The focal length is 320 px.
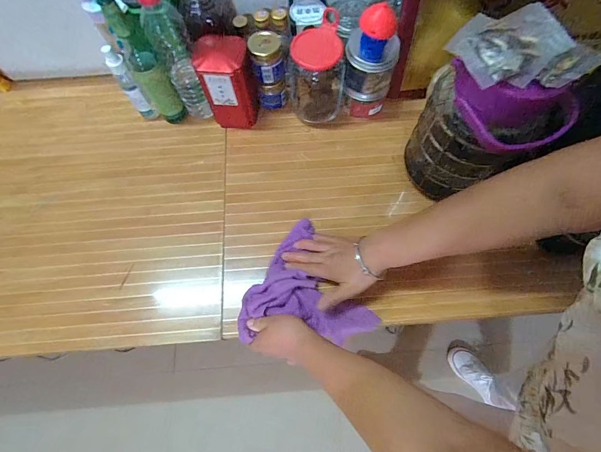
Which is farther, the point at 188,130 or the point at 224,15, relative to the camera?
the point at 188,130

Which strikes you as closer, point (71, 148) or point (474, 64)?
point (474, 64)

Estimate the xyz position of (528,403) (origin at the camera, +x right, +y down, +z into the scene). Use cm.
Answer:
(29.5, 22.9, 39.0)

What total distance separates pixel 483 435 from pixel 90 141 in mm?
753

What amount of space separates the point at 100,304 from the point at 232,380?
0.80 meters

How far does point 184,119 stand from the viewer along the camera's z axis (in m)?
0.65

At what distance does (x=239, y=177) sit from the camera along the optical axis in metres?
0.60

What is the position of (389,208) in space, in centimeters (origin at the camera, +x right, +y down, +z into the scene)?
(15.9, -3.1, 56.3)

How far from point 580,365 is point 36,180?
0.81 meters

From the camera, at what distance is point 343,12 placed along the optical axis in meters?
0.55

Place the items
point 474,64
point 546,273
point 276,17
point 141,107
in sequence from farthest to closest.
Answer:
1. point 141,107
2. point 276,17
3. point 546,273
4. point 474,64

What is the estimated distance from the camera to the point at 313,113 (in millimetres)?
618

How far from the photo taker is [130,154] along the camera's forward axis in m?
0.63

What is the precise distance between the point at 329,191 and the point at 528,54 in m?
0.33

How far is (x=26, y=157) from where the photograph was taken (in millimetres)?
630

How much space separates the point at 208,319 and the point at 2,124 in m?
0.58

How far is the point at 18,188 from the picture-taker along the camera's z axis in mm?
605

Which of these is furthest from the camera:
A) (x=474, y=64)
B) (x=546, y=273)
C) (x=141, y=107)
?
(x=141, y=107)

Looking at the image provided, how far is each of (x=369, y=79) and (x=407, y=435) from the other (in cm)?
52.1

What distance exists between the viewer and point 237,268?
1.772 ft

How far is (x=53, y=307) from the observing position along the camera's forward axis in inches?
20.78

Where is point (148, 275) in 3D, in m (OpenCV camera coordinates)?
(-0.251, 0.082, 0.540)
